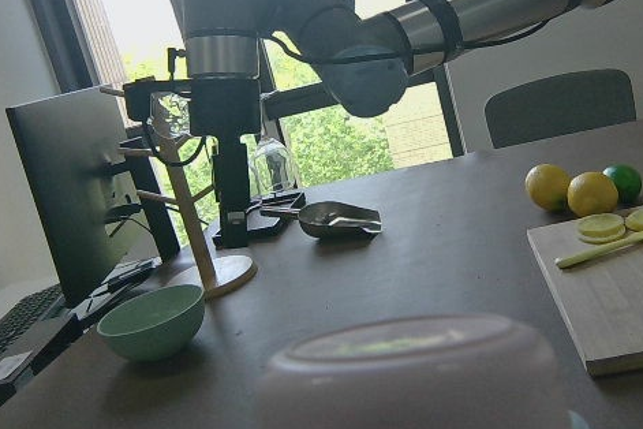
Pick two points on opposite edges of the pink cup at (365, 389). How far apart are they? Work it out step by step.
Physical span ≈ 4.2 cm
Endpoints: (258, 389), (561, 389)
Apparent span = 561 - 258 = 303 px
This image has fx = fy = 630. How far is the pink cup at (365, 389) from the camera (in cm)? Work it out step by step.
Depth = focal length * physical span / apparent span = 630 * 4.2 / 303 = 8.7 cm
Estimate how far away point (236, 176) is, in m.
0.731
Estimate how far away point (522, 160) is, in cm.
127.3
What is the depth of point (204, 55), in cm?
67.4
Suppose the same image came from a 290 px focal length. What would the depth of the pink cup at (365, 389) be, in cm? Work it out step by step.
Depth = focal length * physical span / apparent span = 290 * 4.2 / 303 = 4.0 cm
